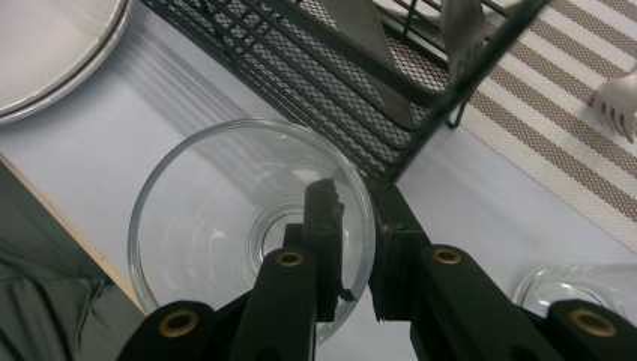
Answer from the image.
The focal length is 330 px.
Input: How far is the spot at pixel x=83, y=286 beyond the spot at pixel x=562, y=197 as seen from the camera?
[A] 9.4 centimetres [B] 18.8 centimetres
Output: A
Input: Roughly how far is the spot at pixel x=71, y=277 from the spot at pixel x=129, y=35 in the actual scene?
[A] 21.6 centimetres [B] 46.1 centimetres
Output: A
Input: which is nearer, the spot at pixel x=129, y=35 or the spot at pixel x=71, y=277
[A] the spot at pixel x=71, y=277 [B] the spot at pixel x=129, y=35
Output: B
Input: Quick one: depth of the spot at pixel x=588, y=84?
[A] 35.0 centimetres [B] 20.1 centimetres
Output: B
